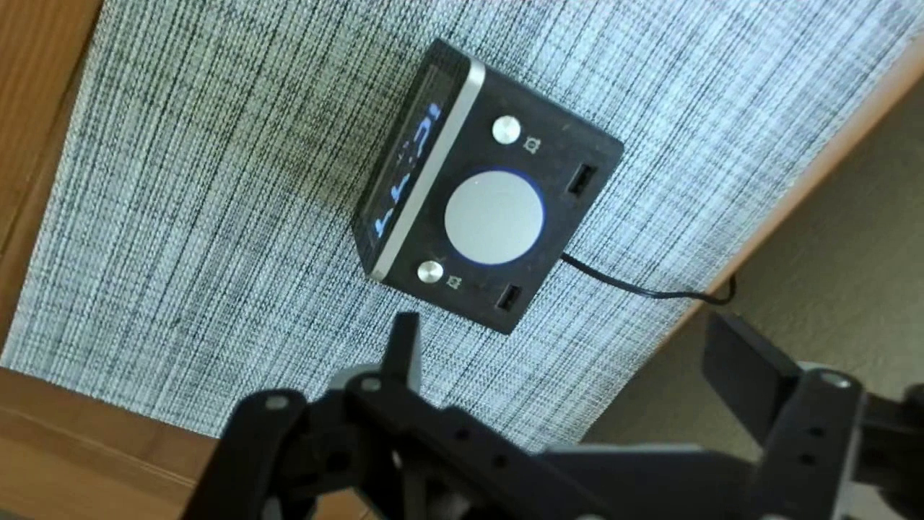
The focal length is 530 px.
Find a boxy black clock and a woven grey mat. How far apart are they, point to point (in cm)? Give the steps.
Boxy black clock: at (489, 189), depth ≈ 20.7 cm
Woven grey mat: at (216, 216), depth ≈ 26.6 cm
Gap in the image plane ≈ 13.4 cm
Depth gap = 26.6 - 20.7 = 5.9 cm
Distance = √(gap in the image plane² + depth gap²) = √(13.4² + 5.9²) = 14.6 cm
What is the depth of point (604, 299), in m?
0.312
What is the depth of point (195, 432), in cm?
32.7
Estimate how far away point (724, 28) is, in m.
0.254
